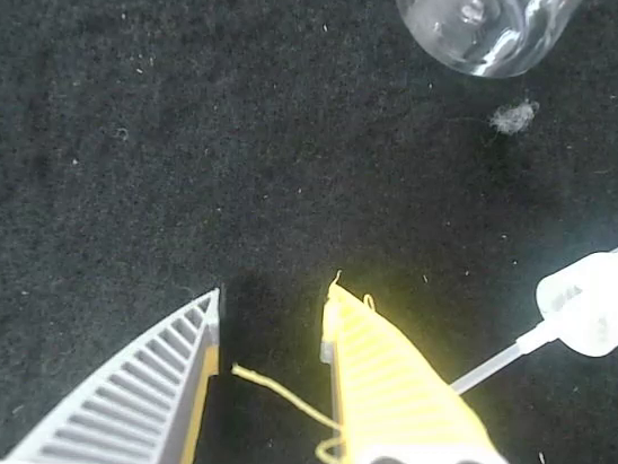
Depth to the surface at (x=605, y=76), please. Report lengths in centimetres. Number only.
16.4
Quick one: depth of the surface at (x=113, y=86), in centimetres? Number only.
13.7
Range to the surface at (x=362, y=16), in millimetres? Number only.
153
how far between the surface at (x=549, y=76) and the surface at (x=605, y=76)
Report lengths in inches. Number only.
0.7
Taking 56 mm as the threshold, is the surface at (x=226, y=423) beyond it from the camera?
Yes
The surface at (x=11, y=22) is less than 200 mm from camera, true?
Yes
